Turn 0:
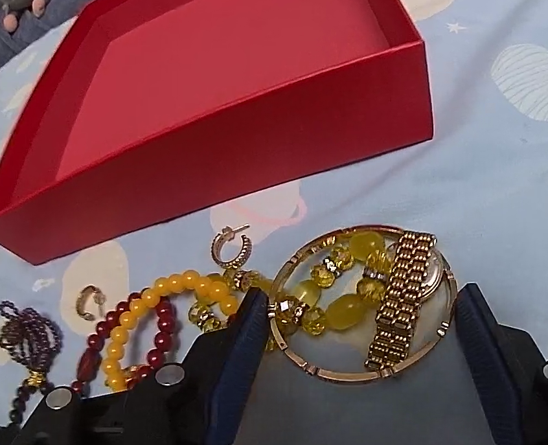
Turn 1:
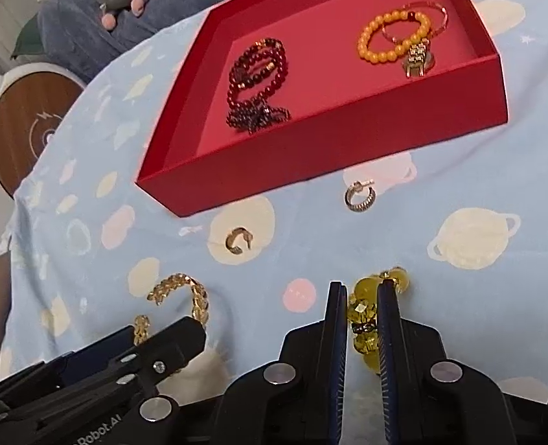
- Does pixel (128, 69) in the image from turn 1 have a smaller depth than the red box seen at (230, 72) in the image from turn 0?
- No
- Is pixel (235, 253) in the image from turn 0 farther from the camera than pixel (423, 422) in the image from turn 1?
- Yes
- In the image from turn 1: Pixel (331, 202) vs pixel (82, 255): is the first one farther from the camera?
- No
